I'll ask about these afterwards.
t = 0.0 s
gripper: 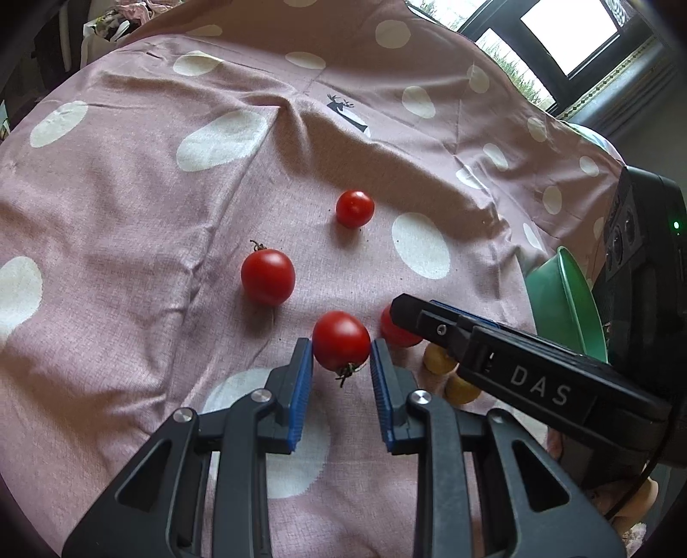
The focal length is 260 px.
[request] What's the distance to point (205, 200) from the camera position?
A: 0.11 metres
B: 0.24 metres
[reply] A: 0.11 metres
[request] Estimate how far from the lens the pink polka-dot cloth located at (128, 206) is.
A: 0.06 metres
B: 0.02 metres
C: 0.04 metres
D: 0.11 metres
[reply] D: 0.11 metres
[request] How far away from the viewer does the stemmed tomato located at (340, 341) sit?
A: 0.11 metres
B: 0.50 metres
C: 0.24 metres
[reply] A: 0.11 metres
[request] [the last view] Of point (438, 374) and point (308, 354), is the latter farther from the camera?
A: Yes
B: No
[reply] B: No
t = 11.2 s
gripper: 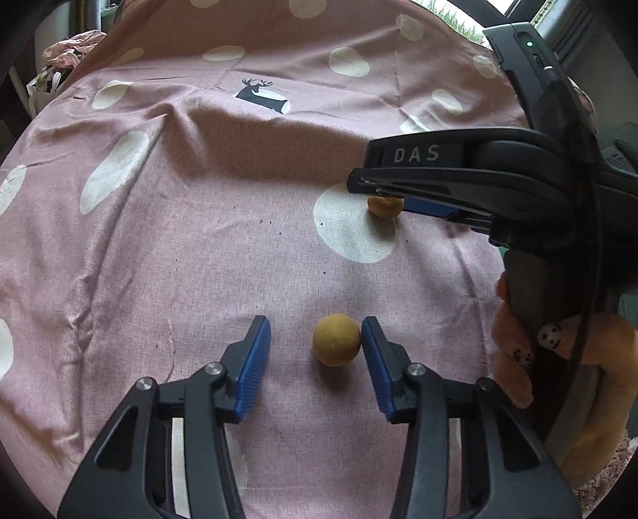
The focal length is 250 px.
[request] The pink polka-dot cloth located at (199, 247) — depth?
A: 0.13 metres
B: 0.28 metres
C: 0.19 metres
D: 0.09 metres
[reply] A: 0.13 metres
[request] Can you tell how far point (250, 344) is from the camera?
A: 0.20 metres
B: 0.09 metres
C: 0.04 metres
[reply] B: 0.09 metres
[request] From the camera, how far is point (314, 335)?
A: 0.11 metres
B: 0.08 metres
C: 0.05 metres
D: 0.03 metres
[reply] A: 0.11 metres
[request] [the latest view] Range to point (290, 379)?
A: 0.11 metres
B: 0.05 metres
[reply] A: 0.11 metres
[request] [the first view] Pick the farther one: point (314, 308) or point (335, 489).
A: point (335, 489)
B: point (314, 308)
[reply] B: point (314, 308)
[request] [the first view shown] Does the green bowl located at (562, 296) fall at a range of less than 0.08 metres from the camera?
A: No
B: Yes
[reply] A: No
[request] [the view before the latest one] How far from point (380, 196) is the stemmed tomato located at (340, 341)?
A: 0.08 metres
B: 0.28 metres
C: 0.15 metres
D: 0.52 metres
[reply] C: 0.15 metres
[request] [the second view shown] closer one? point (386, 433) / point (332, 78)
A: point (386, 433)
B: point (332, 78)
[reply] A: point (386, 433)
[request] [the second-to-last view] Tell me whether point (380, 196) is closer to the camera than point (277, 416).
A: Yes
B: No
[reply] B: No
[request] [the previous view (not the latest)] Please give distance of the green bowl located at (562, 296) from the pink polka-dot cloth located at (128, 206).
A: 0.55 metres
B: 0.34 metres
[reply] B: 0.34 metres
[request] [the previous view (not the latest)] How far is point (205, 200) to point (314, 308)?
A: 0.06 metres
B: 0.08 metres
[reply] B: 0.08 metres
